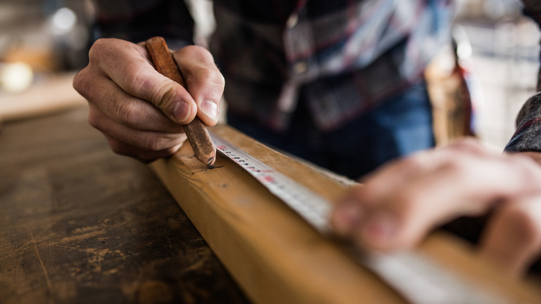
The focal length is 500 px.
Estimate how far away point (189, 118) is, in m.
0.32
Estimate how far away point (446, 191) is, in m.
0.20
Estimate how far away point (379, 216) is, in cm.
20.1
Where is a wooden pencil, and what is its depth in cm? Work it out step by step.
Position in the image: (195, 125)
Endpoints: (152, 37), (212, 167)
Apparent size = sqrt((212 - 152)^2 + (167 - 37)^2) = 143 px
Physical size: about 9.5 cm
Distance = focal length * physical size / apparent size = 500 * 9.5 / 143 = 33.2 cm
